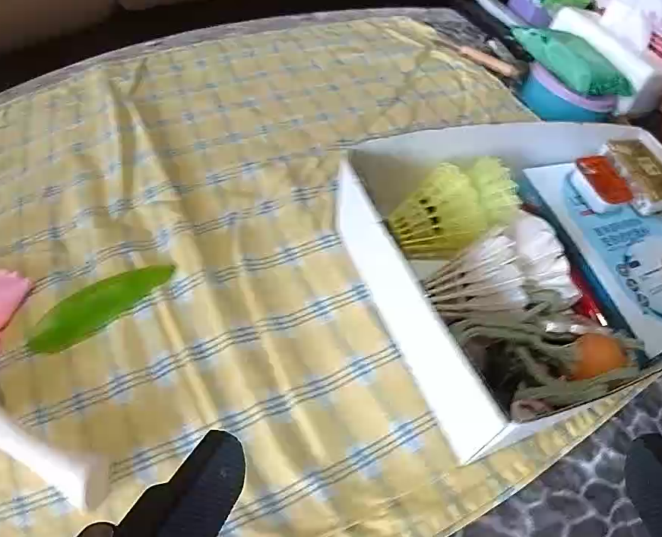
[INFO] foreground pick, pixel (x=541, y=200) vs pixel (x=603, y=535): Pixel (x=603, y=535).
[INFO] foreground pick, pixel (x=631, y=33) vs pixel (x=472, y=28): Pixel (x=631, y=33).
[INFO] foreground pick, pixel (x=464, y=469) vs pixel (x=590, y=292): Pixel (x=464, y=469).
